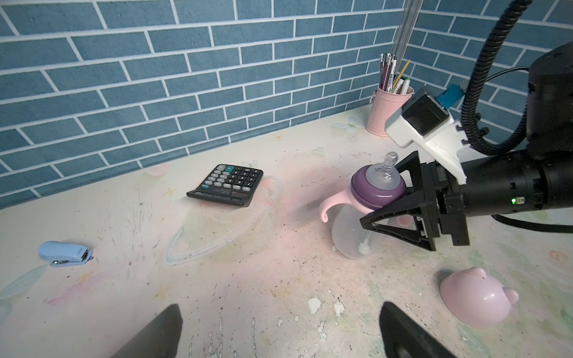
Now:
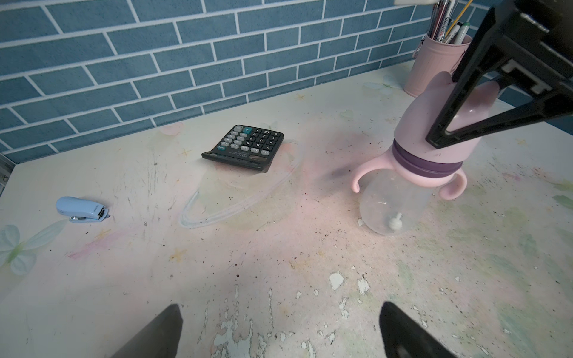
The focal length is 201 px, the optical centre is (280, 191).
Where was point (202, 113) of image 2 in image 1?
[187, 153]
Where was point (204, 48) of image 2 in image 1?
[189, 99]
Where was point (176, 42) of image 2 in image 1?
[164, 95]
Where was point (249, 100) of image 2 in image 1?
[231, 141]
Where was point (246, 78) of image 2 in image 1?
[228, 122]
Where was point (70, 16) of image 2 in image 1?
[67, 78]
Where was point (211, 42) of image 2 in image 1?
[196, 94]
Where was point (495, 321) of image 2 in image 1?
[454, 330]
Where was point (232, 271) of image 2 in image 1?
[216, 304]
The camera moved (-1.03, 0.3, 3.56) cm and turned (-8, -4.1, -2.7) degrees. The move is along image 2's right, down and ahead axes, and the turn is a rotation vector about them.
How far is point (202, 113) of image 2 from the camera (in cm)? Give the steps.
Same point in image 1: (187, 153)
Lens distortion: small
With the camera's turn undone = (187, 153) rotated by (8, 4.1, 2.7) degrees = (203, 120)
Disparity in y = 120 - 113 = 7 px, too small to triangulate
Estimated depth ≈ 52.4 cm
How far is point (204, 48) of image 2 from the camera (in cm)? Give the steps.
Same point in image 1: (189, 99)
Lens distortion: small, but non-square pixels can throw off triangulation
Estimated depth ≈ 43.7 cm
